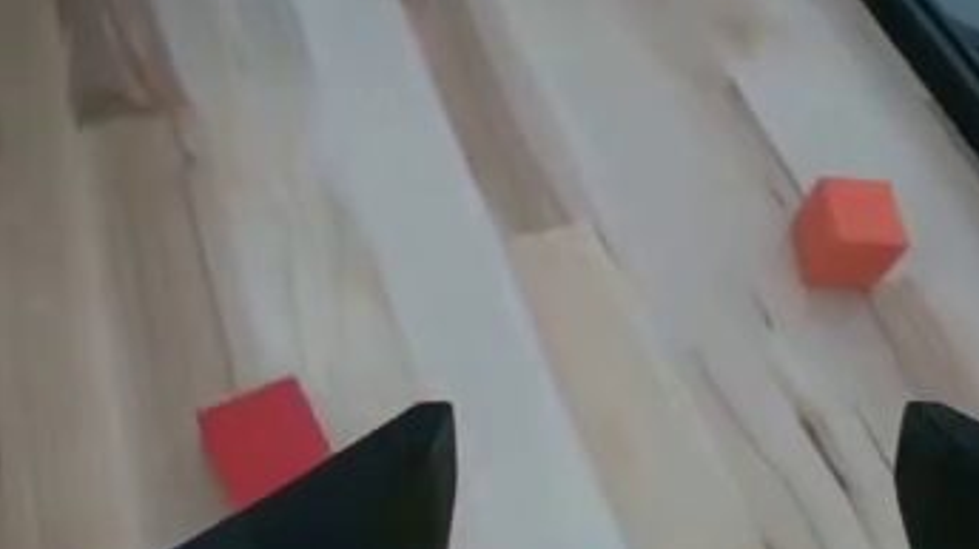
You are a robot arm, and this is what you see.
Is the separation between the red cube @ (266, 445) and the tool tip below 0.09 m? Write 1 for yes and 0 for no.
0
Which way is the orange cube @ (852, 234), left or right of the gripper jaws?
Right.
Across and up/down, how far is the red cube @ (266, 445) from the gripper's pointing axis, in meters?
0.106 m left, 0.080 m down.
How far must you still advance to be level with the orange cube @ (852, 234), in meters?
0.225 m.
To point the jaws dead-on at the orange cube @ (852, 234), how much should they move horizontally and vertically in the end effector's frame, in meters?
0.081 m right, 0.044 m down.
